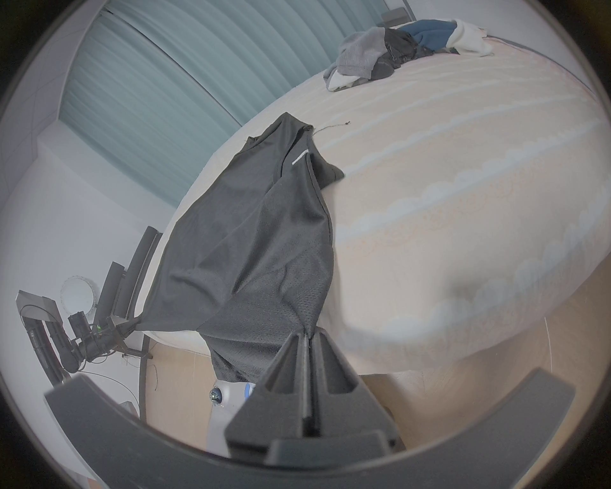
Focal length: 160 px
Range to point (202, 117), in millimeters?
1194 millimeters
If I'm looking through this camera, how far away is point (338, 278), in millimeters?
114 millimeters
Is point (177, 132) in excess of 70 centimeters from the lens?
yes
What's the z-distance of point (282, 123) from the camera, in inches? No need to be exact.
13 inches
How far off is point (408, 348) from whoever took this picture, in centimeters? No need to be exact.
8 centimeters
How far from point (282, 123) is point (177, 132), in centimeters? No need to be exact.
185 centimeters
